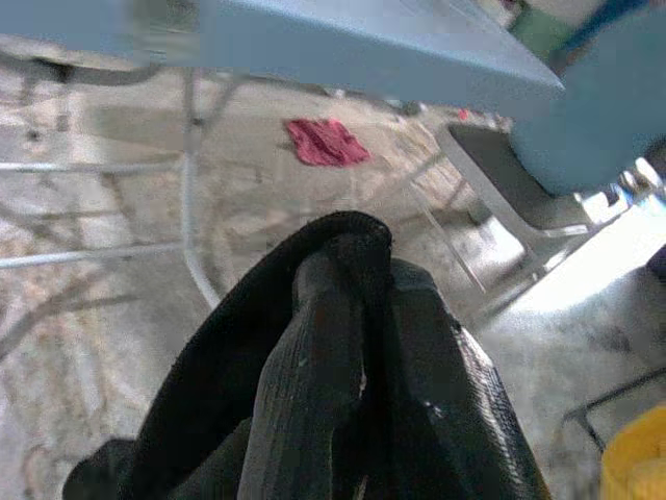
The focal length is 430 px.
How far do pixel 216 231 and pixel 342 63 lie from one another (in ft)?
2.541

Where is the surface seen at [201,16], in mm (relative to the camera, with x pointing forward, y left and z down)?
(225, 72, -124)

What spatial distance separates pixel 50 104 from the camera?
1034 mm

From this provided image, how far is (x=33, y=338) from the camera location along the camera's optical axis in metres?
0.727

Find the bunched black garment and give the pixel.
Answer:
[333,396]

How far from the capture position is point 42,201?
2.906 feet

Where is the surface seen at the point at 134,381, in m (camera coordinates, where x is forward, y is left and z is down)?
(0.748, 0.357, 0.234)

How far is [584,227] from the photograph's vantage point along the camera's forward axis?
0.967 meters

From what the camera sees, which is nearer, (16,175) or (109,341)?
(109,341)

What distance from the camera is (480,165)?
0.916 meters

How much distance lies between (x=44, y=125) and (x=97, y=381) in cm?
64.4

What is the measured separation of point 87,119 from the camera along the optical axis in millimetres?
1056

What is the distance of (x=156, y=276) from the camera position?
87.5cm

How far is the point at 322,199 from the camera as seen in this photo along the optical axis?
1231mm

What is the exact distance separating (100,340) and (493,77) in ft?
2.484

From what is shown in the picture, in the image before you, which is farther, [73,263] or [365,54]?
[73,263]

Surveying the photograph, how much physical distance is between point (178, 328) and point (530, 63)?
732 mm
